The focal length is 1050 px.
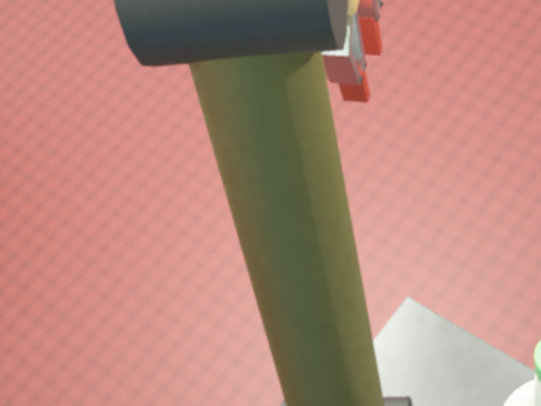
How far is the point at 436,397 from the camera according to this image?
922 mm

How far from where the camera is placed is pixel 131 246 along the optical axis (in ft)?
6.309

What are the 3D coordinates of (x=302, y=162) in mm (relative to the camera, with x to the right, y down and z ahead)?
(15, -19, 502)

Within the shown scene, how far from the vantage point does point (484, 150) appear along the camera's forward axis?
1883mm

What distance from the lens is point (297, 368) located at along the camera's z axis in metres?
0.605

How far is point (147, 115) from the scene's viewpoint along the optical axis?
2091 millimetres

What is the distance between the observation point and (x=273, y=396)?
1.700m

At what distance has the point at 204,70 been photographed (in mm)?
473

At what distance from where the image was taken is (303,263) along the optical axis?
54.4cm

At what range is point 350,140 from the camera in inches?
77.01

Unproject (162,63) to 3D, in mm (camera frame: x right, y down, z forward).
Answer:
(-47, -61, 465)

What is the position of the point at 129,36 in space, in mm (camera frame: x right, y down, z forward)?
(-59, -70, 447)
